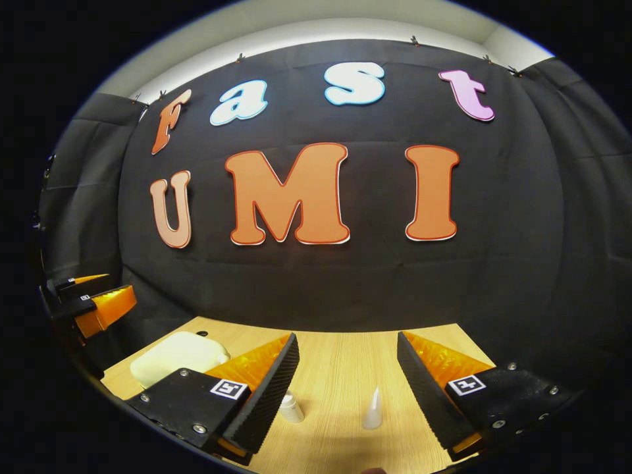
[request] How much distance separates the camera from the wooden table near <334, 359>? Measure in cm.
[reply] 52.9 centimetres
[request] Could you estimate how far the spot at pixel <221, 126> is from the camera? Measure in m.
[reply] 0.558 metres
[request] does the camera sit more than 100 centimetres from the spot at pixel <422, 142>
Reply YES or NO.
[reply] NO
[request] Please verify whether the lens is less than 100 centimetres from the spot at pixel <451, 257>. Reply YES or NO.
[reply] YES
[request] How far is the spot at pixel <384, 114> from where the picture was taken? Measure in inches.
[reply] 18.6 inches
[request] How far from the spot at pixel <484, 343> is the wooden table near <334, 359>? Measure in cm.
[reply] 61.6 centimetres
